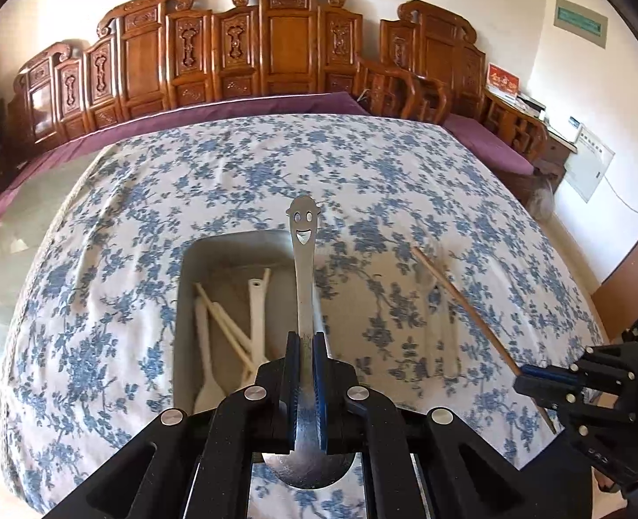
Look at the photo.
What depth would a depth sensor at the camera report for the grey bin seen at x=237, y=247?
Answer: about 27.6 cm
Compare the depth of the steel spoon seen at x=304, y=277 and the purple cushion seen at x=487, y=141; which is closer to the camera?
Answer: the steel spoon
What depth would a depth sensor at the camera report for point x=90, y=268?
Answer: about 27.7 cm
